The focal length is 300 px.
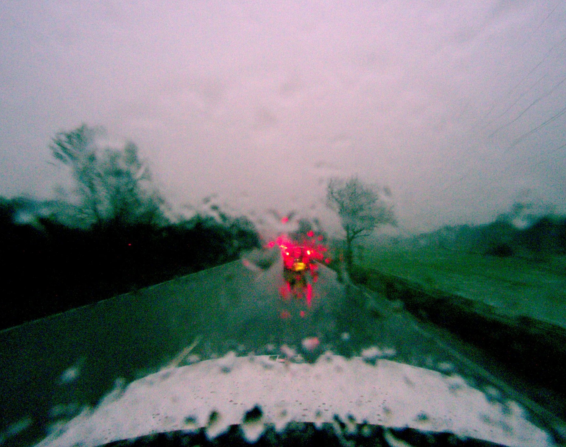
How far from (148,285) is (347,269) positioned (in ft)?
32.1

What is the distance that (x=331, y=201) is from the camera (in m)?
31.5

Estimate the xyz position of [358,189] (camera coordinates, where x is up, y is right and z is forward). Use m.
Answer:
(3.71, 8.51, 33.68)

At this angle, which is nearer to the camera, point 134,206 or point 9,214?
point 9,214

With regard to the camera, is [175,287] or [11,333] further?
[175,287]

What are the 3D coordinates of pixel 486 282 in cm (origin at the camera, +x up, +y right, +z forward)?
(-615, 2155, 3057)

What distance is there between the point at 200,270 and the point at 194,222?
20165mm

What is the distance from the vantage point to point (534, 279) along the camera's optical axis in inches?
1277

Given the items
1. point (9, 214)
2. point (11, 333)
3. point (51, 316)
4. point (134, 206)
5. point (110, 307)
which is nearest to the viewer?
point (11, 333)

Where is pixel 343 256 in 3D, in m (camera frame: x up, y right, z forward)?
(-3.63, 6.70, 32.26)

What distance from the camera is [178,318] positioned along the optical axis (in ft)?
20.8

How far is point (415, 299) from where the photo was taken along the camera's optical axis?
7.26m

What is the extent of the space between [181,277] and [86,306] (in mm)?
6803

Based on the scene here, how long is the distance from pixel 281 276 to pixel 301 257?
1419mm

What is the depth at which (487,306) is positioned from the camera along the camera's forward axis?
1844cm

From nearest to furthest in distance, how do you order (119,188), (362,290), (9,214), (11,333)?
(11,333) → (362,290) → (9,214) → (119,188)

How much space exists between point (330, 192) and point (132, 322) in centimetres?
2897

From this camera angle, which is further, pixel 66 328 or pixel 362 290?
pixel 362 290

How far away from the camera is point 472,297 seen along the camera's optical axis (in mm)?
22956

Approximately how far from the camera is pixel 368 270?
1456cm

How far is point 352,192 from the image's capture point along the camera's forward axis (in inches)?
1204

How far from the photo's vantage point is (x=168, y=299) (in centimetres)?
849

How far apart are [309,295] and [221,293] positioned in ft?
22.4
